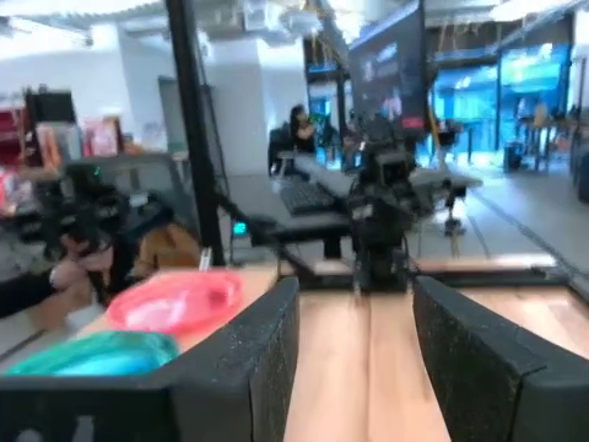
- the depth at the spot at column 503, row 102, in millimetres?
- Roughly 5156 millimetres.
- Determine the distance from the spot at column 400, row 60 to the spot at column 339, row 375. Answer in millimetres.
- Roughly 964 millimetres.
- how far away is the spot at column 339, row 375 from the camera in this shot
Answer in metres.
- Roughly 0.580 metres.
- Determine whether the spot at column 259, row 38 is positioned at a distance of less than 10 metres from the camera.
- Yes.
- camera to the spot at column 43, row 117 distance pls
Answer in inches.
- Roughly 146.9 inches.
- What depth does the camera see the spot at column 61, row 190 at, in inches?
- Roughly 31.2 inches.
